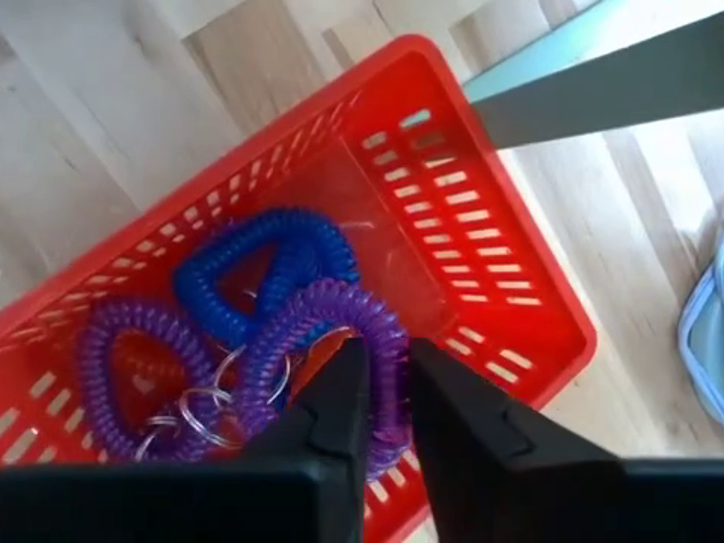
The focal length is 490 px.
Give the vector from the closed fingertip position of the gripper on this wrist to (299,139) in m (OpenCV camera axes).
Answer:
(-0.025, -0.055, 0.027)

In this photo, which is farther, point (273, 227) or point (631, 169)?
point (631, 169)

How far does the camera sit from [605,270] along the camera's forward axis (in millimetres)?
232

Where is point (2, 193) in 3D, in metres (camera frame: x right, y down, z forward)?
(-0.111, -0.024, 0.146)

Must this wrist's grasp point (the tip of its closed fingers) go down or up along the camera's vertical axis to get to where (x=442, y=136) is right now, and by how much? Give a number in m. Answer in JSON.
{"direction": "up", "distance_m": 0.058}

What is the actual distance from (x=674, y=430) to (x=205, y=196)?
267mm

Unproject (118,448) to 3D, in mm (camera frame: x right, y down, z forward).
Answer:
(-73, 53, 143)

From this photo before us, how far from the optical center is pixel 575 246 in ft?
0.735

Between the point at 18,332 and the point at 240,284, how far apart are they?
6.7 centimetres

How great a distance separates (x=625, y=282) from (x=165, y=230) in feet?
0.686

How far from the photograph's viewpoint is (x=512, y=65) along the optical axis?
0.202 meters

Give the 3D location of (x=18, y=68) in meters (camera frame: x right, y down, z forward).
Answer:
(-0.105, -0.062, 0.144)

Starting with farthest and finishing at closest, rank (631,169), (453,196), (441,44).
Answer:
(631,169), (441,44), (453,196)

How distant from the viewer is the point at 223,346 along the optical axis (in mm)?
146

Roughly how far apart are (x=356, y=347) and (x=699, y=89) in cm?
7.5

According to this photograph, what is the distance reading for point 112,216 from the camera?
157 mm

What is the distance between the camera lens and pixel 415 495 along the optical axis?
5.82 inches

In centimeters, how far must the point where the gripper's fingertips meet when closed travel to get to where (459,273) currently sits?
8.4

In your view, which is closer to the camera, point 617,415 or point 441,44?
point 441,44

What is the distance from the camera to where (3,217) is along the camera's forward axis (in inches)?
5.78

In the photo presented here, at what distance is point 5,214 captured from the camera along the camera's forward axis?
14.7cm

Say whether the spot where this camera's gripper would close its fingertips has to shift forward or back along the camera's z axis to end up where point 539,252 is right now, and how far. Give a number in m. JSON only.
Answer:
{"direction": "forward", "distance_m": 0.039}

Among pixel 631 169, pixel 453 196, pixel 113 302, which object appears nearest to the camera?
pixel 113 302

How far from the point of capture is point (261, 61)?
168 mm

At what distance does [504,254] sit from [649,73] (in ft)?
0.256

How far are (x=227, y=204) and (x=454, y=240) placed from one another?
79 mm
